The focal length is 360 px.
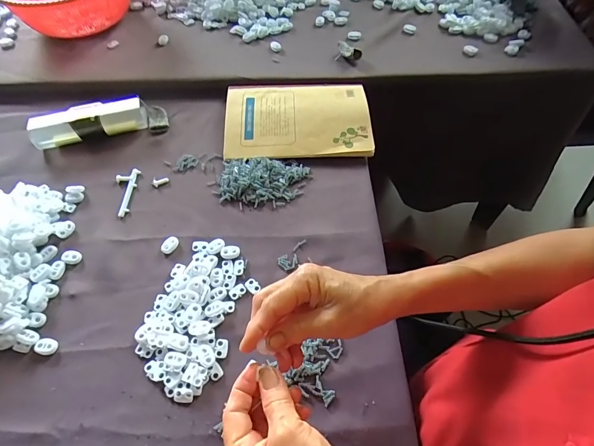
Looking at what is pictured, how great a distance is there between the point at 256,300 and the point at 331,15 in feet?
1.927

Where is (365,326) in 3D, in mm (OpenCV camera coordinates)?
(53, 80, 283)

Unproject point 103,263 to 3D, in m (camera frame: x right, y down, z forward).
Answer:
(-0.229, 0.047, 0.429)

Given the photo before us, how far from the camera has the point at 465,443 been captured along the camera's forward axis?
29.8 centimetres

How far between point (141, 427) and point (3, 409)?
138mm

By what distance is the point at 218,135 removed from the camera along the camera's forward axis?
1.737 feet

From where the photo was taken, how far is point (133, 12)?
0.691 metres

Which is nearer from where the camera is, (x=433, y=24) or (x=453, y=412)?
(x=453, y=412)

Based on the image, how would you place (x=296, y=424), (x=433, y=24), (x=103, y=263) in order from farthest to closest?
(x=433, y=24) > (x=103, y=263) > (x=296, y=424)

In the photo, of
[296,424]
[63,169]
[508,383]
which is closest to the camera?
[296,424]

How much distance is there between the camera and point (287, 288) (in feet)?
0.933

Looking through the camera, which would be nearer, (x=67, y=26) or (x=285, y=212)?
(x=285, y=212)

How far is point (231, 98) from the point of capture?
556 mm

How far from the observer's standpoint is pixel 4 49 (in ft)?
2.116

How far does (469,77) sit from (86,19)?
67.6 cm

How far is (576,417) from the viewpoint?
0.226m

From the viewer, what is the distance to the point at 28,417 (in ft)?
1.136

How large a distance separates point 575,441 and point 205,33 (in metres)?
0.731

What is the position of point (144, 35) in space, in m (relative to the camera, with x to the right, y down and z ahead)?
(-0.273, -0.336, 0.652)

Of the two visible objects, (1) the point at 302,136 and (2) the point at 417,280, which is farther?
(1) the point at 302,136

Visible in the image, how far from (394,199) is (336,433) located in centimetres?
77.0

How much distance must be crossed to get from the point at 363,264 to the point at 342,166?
14.8 centimetres

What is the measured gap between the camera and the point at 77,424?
0.343 m
